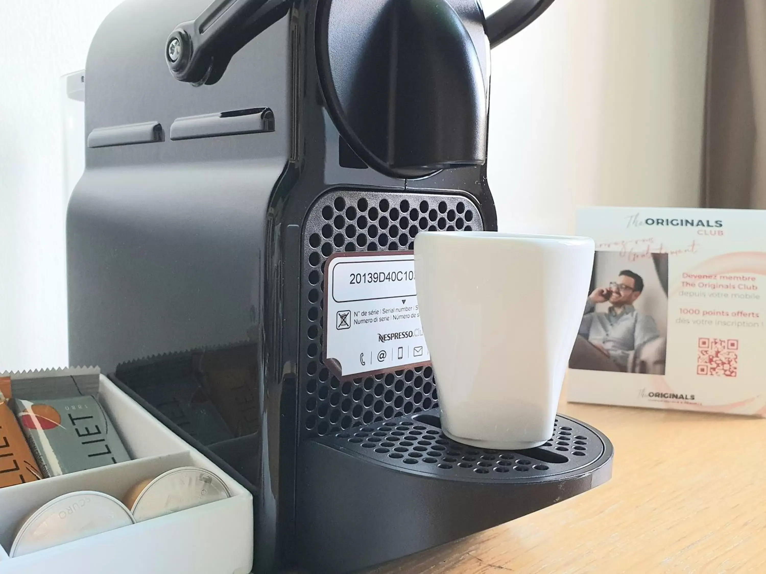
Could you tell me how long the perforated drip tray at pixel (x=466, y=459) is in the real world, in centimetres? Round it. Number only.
10
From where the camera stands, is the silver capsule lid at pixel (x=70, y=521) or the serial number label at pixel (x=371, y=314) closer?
silver capsule lid
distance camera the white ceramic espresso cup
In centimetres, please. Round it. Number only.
34
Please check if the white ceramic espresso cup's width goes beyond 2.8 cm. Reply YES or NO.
YES
